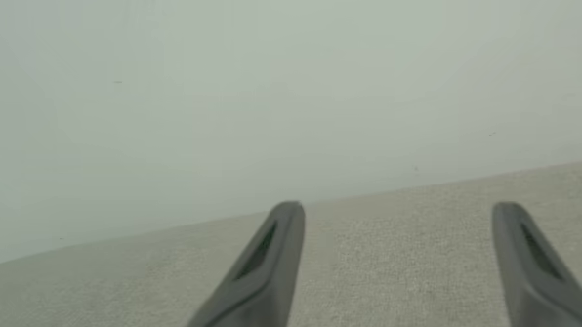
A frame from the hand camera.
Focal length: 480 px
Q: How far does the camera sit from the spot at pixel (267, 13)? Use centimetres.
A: 62.3
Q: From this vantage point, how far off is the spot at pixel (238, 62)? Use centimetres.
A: 66.5
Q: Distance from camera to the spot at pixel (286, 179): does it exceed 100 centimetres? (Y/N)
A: N
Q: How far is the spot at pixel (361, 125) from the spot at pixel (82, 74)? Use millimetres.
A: 409
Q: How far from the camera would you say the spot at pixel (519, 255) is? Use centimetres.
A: 8.1
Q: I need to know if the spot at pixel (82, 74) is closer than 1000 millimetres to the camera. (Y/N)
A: Y
